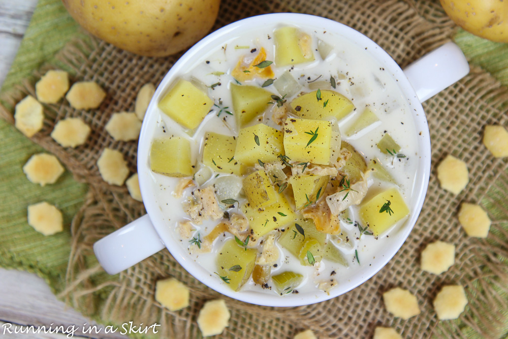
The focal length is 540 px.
**longest dimension the diced potato cube at (319,106)
Tell me briefly.**
Around 0.025m, longest side.

**Can I get the width of the white ceramic rim at (219,41)? Tell me briefly.**
0.120m or so.

**What's the 3D distance the diced potato cube at (319,106) to the white ceramic rim at (219,41)? Tell me briefly.**
Around 0.049m, point to point.

